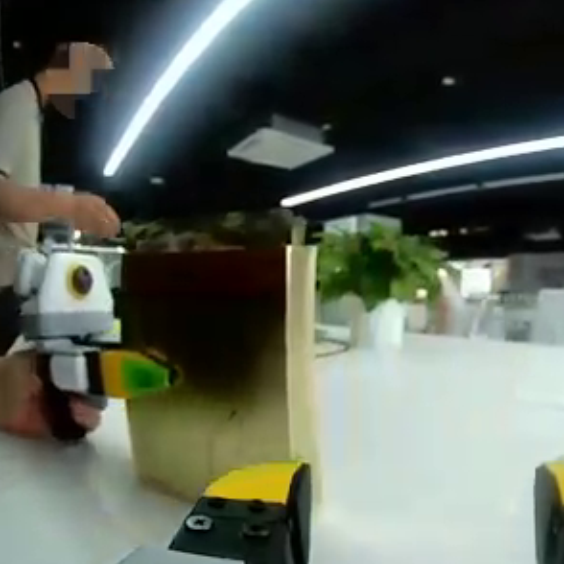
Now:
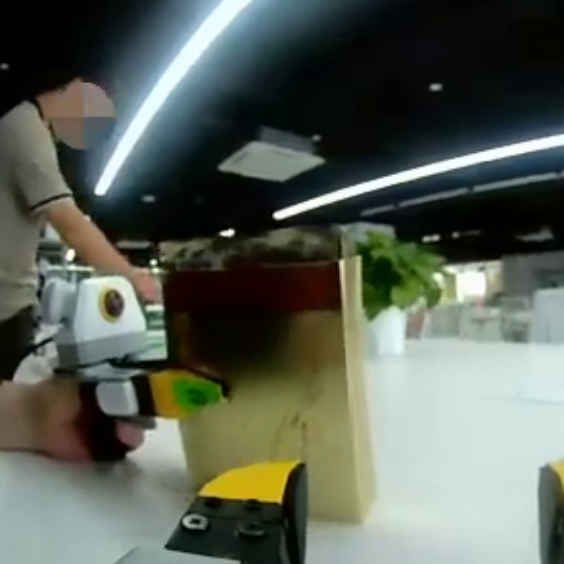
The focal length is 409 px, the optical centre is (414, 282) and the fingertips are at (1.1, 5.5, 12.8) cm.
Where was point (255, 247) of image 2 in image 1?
[213, 229]
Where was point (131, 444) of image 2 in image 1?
[86, 424]
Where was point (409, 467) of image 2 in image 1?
[392, 466]
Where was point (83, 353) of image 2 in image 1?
[44, 326]
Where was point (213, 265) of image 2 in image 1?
[170, 247]
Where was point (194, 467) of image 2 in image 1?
[139, 450]
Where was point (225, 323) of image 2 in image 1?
[174, 305]
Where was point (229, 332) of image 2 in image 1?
[178, 315]
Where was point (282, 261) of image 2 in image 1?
[233, 244]
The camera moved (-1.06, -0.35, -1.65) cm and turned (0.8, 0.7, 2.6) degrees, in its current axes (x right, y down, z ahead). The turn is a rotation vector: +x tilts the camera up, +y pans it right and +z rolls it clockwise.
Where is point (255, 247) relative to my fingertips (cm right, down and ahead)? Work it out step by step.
Match in image 1: (213, 229)
Lens distortion: too large to triangulate
Estimated depth ≈ 22.3 cm
Right of the camera ≈ -9.2 cm
Down from the camera ≈ -2.0 cm
From the fingertips = (right, down, depth) - fingertips = (-9.2, -2.0, 22.3) - (1.1, 5.5, 12.8) = (-10.3, -7.5, 9.5) cm
Between the fingers? no
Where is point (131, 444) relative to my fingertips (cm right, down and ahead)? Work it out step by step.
Match in image 1: (86, 424)
Lens distortion: too large to triangulate
Estimated depth ≈ 24.0 cm
Right of the camera ≈ -21.8 cm
Down from the camera ≈ 12.5 cm
From the fingertips = (right, down, depth) - fingertips = (-21.8, 12.5, 24.0) - (1.1, 5.5, 12.8) = (-22.9, 7.0, 11.2) cm
Between the fingers? no
